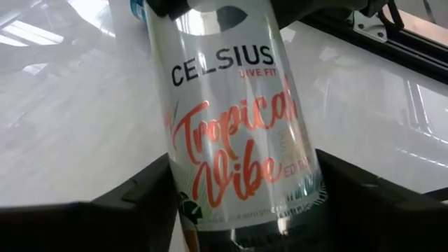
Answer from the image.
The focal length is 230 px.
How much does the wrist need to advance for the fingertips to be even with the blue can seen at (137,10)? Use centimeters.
15.6

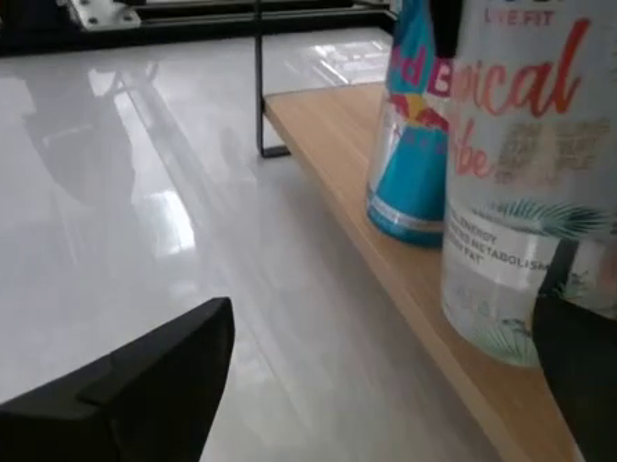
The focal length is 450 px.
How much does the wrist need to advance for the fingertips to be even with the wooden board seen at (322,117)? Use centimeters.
19.7

